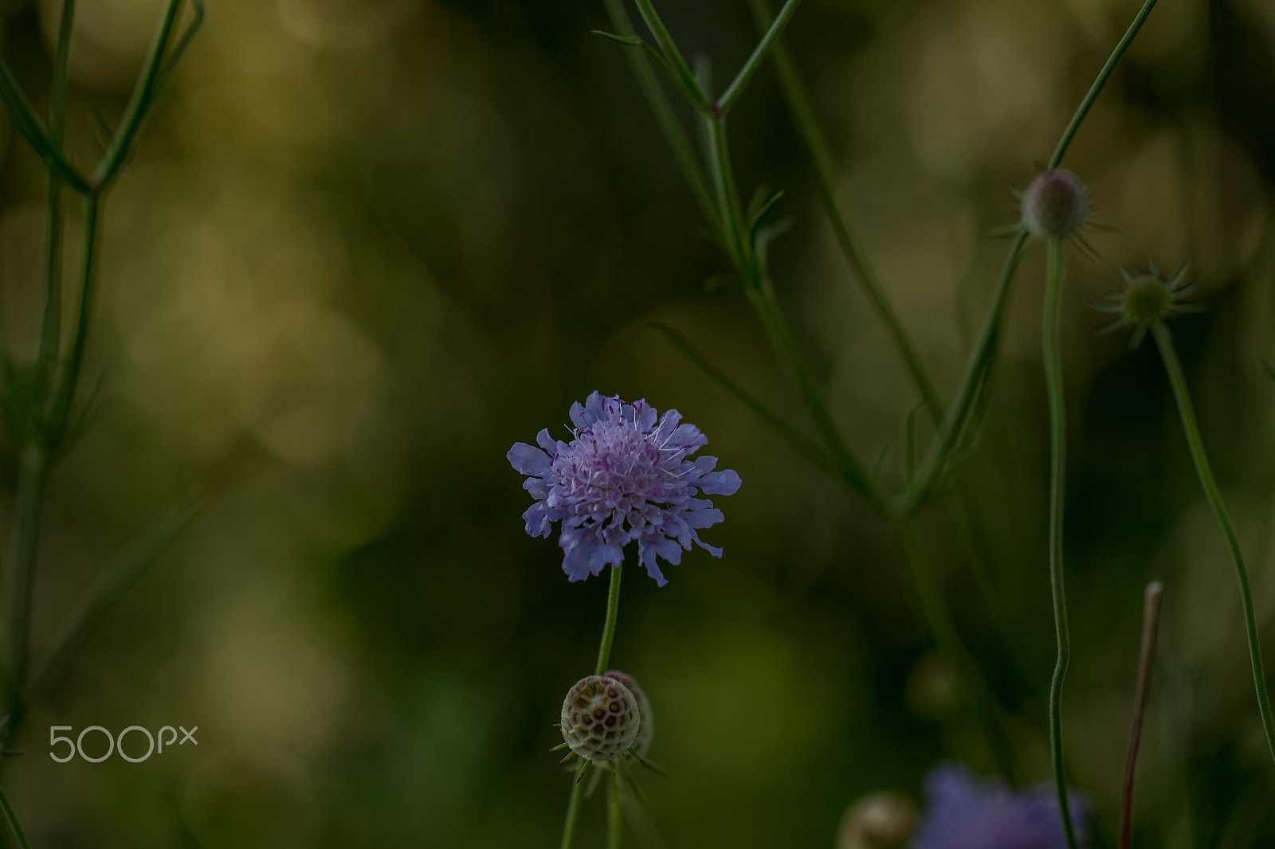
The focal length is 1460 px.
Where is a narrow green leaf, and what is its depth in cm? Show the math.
Position in the image: (108, 594)
Opposite edges: (27, 698), (190, 500)
Apparent span = sqrt((190 - 27)^2 + (698 - 500)^2) = 256 px
Real span: about 4.6 cm
Depth = focal length * real span / apparent span = 1460 * 4.6 / 256 = 26.2 cm
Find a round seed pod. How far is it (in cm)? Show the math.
Position in the image: (599, 717)
Opposite edges: (594, 676), (605, 760)
Apparent span = sqrt((605 - 594)^2 + (760 - 676)^2) = 85 px
Real span: about 1.1 cm
Depth = focal length * real span / apparent span = 1460 * 1.1 / 85 = 18.9 cm
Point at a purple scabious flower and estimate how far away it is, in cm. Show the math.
Position in the image: (622, 487)
Opposite edges: (510, 464), (732, 492)
Apparent span = sqrt((732 - 510)^2 + (492 - 464)^2) = 224 px
Real span: about 3.1 cm
Depth = focal length * real span / apparent span = 1460 * 3.1 / 224 = 20.2 cm
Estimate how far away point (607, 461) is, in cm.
20.5
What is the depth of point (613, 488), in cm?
20.3
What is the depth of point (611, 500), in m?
0.202
